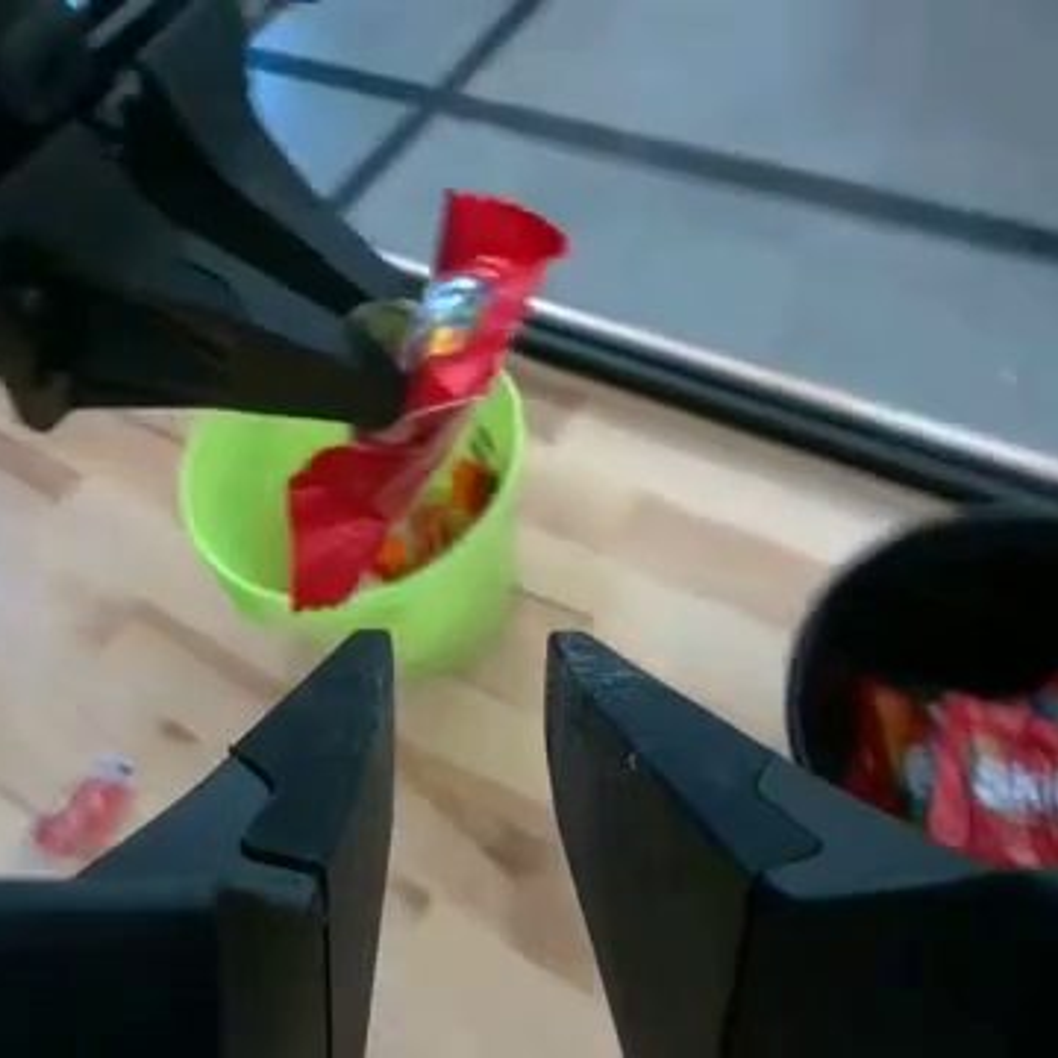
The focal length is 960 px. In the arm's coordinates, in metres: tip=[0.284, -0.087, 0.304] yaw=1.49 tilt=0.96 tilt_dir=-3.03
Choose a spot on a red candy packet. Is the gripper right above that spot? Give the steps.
Red candy packet: pixel (1047, 797)
Spot straight below the gripper: (655, 1009)
Offset right in the image: about 0.140 m
Offset up in the image: about 0.053 m
Image right, in the arm's axes = (cos(yaw), sin(yaw)) = (cos(1.49), sin(1.49)) = (0.081, 0.997)
Image up, in the arm's axes = (-sin(yaw), cos(yaw)) = (-0.997, 0.081)
Move = offset right * image right + offset up * image up = 0.140 * (0.081, 0.997) + 0.053 * (-0.997, 0.081) = (-0.042, 0.144) m
Goal = tip + move = (0.284, -0.087) + (-0.042, 0.144) = (0.242, 0.057) m
Distance to move = sqrt((-0.042)^2 + 0.144^2) = 0.150 m
Lined up (within 0.02 m)? 0.150 >= 0.02, so no
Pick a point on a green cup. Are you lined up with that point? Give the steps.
Green cup: pixel (442, 606)
Spot straight below the gripper: (655, 1009)
Offset right in the image: about -0.059 m
Offset up in the image: about 0.138 m
Image right, in the arm's axes = (cos(yaw), sin(yaw)) = (cos(1.49), sin(1.49)) = (0.081, 0.997)
Image up, in the arm's axes = (-sin(yaw), cos(yaw)) = (-0.997, 0.081)
Move = offset right * image right + offset up * image up = -0.059 * (0.081, 0.997) + 0.138 * (-0.997, 0.081) = (-0.142, -0.048) m
Goal = tip + move = (0.284, -0.087) + (-0.142, -0.048) = (0.142, -0.135) m
Distance to move = sqrt((-0.142)^2 + (-0.048)^2) = 0.150 m
Lined up (within 0.02 m)? 0.150 >= 0.02, so no
